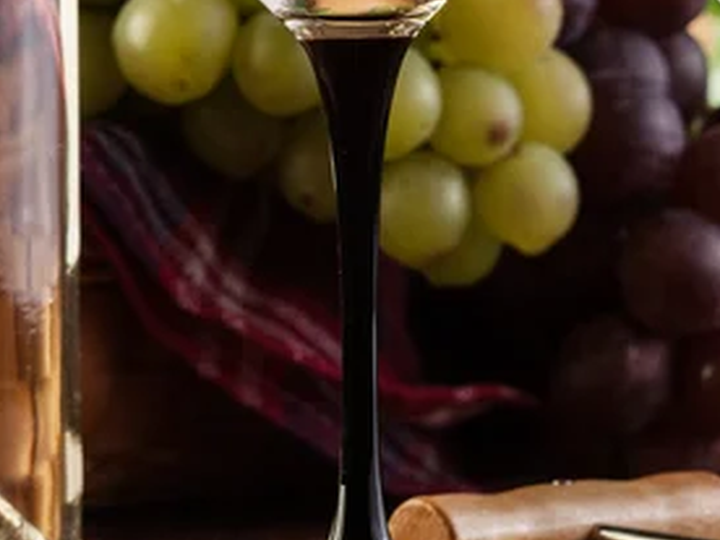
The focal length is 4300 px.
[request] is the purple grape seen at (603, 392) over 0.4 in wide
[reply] Yes.
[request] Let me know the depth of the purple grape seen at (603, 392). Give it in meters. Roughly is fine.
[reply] 0.88 m.
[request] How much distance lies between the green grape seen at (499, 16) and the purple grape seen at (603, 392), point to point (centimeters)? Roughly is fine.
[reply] 8 cm.
